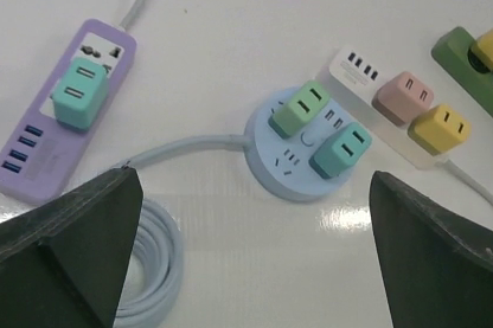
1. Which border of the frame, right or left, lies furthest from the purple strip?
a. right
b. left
a
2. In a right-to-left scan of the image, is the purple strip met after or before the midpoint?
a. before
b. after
b
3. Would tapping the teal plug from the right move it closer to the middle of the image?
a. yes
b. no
b
